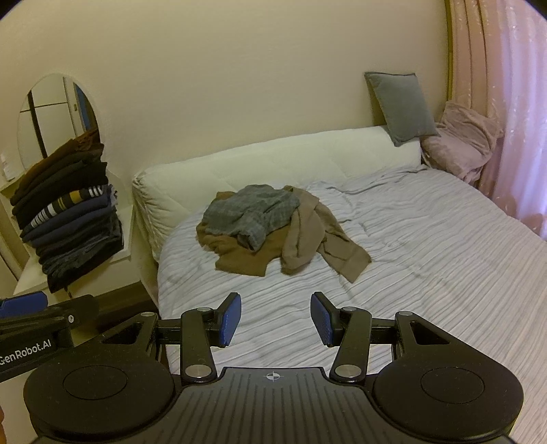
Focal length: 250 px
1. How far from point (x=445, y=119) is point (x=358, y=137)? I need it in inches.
approx 34.3 inches
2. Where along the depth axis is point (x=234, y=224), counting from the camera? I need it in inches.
Maybe 27.6 inches.
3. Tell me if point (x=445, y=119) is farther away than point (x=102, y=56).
yep
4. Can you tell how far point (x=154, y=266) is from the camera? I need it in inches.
Point (x=154, y=266) sits about 42.3 inches away.
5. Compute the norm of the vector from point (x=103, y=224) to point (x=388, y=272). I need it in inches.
approx 34.0 inches
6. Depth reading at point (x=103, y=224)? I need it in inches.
It's about 25.5 inches away.
